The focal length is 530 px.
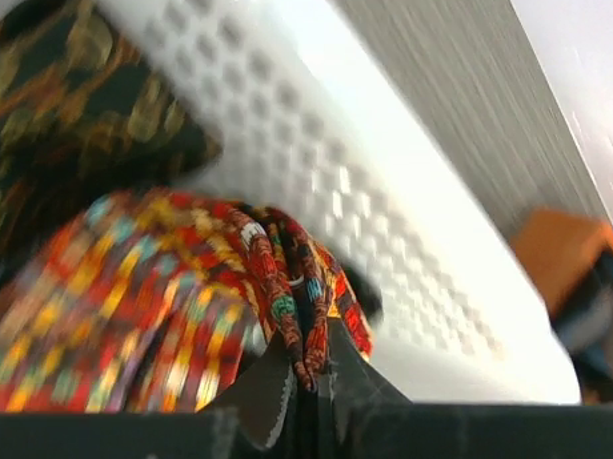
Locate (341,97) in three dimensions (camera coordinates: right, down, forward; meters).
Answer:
(0.009, -0.033, 0.133)

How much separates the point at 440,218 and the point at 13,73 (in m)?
0.120

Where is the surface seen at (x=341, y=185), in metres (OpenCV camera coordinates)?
(0.011, -0.013, 0.160)

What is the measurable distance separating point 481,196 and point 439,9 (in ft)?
0.327

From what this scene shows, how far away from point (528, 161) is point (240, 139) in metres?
0.204

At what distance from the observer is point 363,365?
10.2 centimetres

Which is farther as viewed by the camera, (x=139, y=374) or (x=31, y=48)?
(x=139, y=374)

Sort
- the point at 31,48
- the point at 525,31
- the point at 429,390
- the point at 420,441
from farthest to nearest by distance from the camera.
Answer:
1. the point at 525,31
2. the point at 429,390
3. the point at 31,48
4. the point at 420,441

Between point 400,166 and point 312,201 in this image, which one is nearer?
point 400,166

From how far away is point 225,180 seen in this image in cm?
18.9

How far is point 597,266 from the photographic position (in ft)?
0.907

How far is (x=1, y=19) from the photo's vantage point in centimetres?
13.2

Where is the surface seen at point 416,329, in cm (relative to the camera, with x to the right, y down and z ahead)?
(4.7, 4.2, 21.9)

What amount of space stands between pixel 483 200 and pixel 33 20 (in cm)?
23.2

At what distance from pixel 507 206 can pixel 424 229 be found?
6.40 inches

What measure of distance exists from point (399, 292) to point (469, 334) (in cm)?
3.1

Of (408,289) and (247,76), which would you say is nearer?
(247,76)

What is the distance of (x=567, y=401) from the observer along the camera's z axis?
0.200 m

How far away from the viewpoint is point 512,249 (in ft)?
0.988

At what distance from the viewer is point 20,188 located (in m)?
0.155

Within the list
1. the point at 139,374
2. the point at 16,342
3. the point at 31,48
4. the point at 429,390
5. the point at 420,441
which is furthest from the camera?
the point at 429,390

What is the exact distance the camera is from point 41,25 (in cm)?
12.9

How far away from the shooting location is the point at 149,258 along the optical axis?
0.173m
